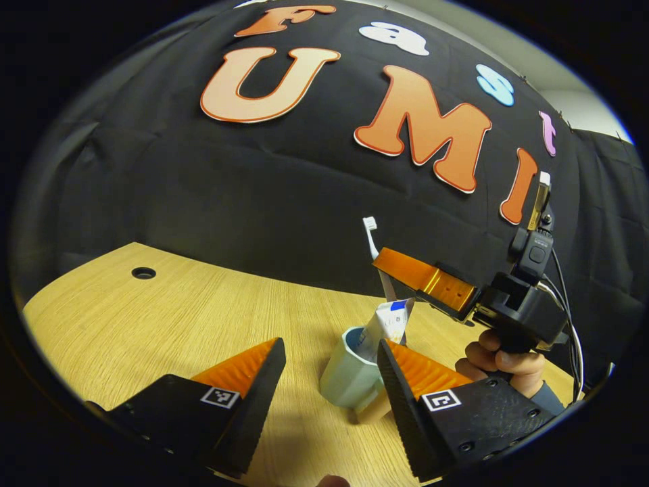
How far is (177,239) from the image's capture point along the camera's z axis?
1.583 ft

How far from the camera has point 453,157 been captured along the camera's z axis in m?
0.465

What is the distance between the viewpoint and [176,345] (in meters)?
0.223

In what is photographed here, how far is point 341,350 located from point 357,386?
5.5 cm

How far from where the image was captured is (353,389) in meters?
0.194

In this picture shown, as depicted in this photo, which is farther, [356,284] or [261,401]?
[356,284]

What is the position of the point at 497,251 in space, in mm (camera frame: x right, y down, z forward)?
(610, 26, 585)

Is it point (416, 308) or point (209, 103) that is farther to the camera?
point (416, 308)

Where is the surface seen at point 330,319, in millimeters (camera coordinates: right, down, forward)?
(13, 183, 433)

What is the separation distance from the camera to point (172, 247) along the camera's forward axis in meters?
0.487

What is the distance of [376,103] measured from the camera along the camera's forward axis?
1.340 ft

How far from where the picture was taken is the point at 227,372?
3.43 inches

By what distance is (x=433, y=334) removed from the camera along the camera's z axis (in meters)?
0.445

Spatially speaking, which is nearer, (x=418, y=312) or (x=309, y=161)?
(x=309, y=161)

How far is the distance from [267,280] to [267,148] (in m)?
0.365

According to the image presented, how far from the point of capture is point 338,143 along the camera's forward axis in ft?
1.454

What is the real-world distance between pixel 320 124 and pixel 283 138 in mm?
91

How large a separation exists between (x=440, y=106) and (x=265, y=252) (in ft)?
2.144

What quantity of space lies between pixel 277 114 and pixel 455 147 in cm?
46.8

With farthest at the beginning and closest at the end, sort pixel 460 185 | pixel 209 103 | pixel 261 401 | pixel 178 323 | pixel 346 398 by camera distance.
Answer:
pixel 460 185 > pixel 209 103 > pixel 178 323 > pixel 346 398 > pixel 261 401

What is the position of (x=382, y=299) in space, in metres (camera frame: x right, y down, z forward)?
(0.168, 0.184, 0.594)

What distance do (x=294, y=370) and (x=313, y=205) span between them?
383mm

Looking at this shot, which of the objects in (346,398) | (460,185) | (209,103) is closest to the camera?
(346,398)
